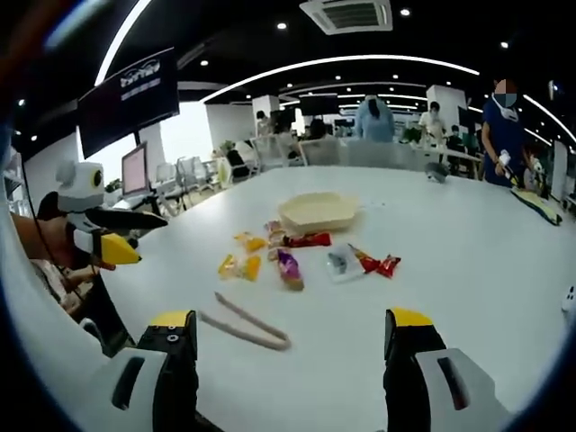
Prompt: Is pixel (340, 86) set back farther from the camera than pixel (228, 377)? (Y/N)
Response: Y

Prompt: Please tell me the depth of pixel (256, 339) as seen from the camera. Use m. Tell me briefly.
Response: Maybe 0.20 m.

Prompt: So is pixel (310, 112) further from the camera than 1 m, would you say? (Y/N)
Response: Y

Prompt: Distance to pixel (220, 116) exceeds distance to pixel (275, 247) by how much (m)? Answer in a sentence.
Response: Pixel (220, 116) is farther by 4.58 m.

Prompt: Estimate depth: pixel (358, 83). Use m. Tell me briefly.
Response: About 4.23 m from the camera.

Prompt: Could you work out the distance between pixel (275, 247) and pixel (310, 112) (m)? Tell me briefly.
Response: Best guess: 2.84 m.

